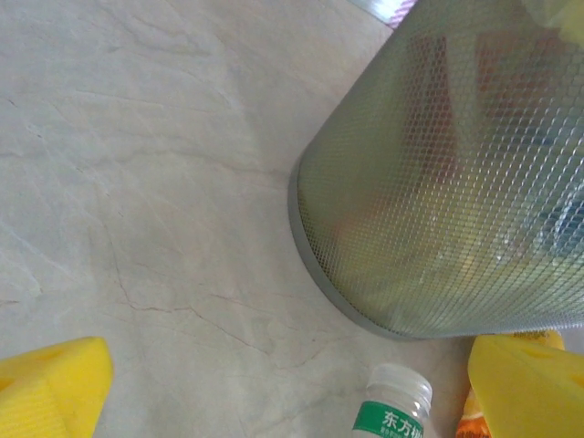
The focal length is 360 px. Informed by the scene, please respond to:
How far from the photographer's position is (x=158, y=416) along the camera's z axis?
19.5cm

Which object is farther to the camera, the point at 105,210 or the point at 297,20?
the point at 297,20

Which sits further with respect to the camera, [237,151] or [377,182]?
[237,151]

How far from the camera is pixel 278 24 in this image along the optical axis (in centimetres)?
40.0

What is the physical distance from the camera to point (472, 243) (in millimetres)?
175

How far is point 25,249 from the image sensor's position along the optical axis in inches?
7.81

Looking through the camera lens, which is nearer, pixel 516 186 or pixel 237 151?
pixel 516 186

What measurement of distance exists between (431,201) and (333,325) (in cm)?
13.2

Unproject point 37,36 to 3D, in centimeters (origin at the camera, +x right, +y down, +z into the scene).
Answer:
(-17.9, -13.2, 25.5)

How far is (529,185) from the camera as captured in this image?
5.70 inches

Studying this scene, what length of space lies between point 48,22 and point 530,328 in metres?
0.39

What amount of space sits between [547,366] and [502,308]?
0.15 meters

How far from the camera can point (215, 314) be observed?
23.4cm

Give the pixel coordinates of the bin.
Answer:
(439, 182)

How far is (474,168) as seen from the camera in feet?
0.53

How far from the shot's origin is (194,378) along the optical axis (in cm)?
21.2

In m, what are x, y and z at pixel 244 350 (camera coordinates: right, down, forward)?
(-0.028, 0.085, 0.232)

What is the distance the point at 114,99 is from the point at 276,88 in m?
0.15
